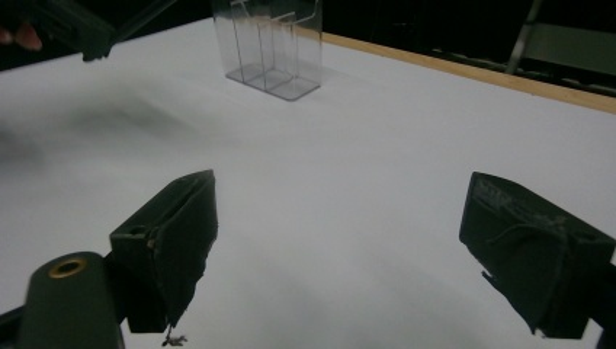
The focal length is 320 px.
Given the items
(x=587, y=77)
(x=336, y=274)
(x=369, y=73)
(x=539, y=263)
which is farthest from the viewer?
(x=587, y=77)

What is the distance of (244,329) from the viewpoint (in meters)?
0.172

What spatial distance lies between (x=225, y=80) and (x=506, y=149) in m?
0.334

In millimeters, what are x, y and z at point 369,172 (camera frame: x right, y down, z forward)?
(53, -2, 268)

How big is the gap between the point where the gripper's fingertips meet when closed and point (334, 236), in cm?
11.2

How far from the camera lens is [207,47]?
0.524 m

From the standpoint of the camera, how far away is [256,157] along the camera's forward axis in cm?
28.8

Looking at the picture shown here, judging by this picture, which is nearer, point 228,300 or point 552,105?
point 228,300

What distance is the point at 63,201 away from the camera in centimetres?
25.2

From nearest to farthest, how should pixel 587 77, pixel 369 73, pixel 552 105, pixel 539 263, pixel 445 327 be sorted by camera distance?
pixel 539 263, pixel 445 327, pixel 552 105, pixel 369 73, pixel 587 77

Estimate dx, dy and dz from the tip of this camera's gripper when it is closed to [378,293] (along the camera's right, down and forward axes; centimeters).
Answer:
(3.3, 6.3, 7.3)

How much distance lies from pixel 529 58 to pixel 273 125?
1.596m

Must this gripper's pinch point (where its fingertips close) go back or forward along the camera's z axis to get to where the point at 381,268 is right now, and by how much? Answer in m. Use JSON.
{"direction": "forward", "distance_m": 0.085}

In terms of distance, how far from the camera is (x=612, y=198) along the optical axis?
0.236m

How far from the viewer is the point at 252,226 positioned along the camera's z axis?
0.746 ft

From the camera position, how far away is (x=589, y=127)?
1.017ft

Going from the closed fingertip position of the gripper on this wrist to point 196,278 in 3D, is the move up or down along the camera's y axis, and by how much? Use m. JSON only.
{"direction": "down", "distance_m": 0.019}

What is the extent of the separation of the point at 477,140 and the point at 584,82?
1751mm

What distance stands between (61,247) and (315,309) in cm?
18.1

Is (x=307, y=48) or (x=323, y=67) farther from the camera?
(x=323, y=67)

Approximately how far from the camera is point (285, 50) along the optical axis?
1.083 ft

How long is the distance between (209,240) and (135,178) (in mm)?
222

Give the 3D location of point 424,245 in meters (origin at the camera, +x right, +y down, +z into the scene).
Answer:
(0.078, 0.047, 0.210)

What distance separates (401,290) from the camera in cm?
18.6

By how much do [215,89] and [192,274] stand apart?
359 millimetres

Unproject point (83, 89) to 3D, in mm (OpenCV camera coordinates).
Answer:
(-293, -111, 411)

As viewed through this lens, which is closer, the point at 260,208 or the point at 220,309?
the point at 220,309
